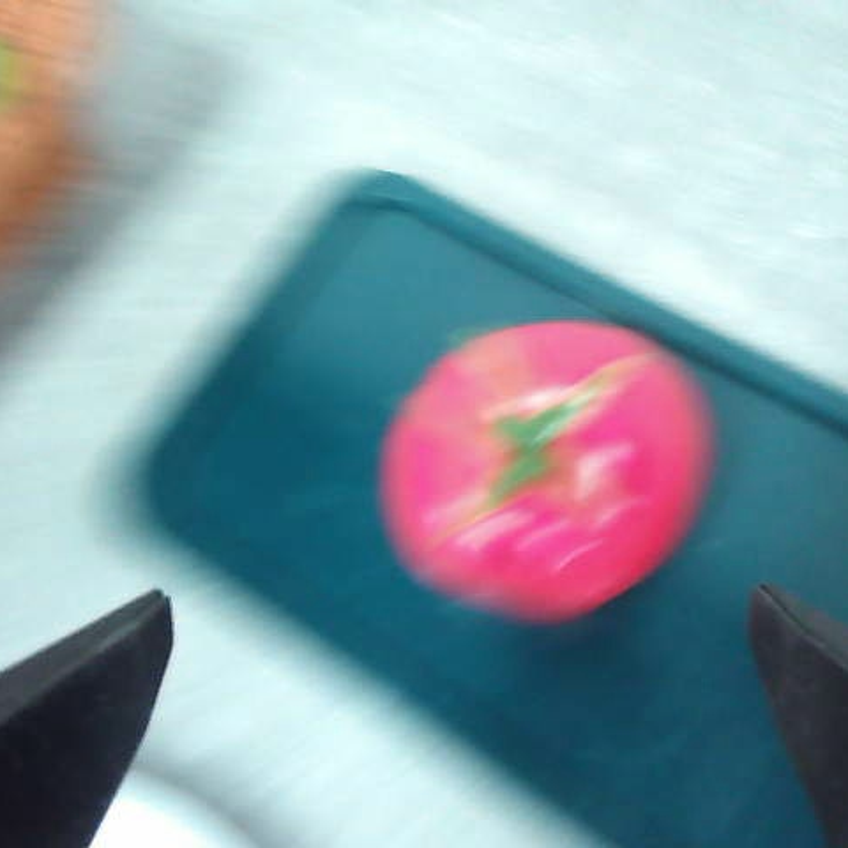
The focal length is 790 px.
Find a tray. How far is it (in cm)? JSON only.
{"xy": [626, 711], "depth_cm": 22.7}
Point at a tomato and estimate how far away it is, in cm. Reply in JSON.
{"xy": [546, 460], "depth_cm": 18.8}
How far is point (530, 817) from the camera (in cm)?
22.1
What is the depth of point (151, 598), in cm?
11.8
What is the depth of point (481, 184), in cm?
29.2
